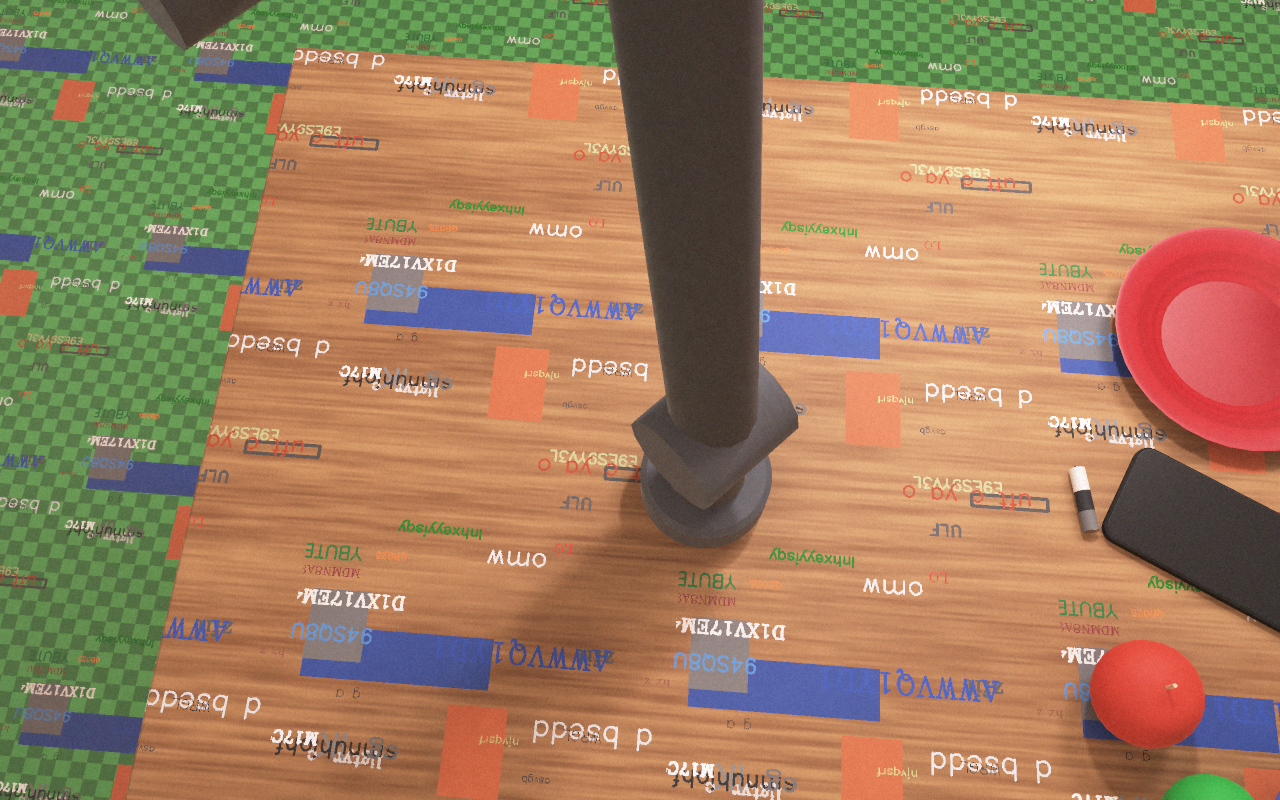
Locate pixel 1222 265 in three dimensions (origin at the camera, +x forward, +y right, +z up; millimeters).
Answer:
(813, 420, 97)

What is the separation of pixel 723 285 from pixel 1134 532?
0.421 m

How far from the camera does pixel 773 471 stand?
767mm

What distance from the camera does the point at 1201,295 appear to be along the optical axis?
810 millimetres

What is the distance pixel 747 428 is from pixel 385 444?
0.285 meters

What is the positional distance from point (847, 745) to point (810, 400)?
0.231 metres

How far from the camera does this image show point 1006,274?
0.821 meters

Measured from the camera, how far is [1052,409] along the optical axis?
2.569 feet

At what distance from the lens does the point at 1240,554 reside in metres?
0.738

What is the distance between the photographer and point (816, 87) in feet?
2.887

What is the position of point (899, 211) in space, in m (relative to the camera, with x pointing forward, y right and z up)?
(0.840, 0.193, 0.140)

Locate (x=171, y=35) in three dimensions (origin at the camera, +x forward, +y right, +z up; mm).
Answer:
(493, -205, 160)

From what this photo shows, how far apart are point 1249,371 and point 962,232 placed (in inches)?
8.64

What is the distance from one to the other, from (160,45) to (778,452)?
56.25 inches

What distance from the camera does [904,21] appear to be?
1777 mm

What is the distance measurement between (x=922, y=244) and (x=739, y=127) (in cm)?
47.5

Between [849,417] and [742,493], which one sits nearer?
[742,493]

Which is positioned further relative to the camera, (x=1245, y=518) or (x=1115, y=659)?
(x=1245, y=518)

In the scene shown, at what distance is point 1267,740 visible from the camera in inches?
27.70

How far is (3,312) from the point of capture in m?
1.596
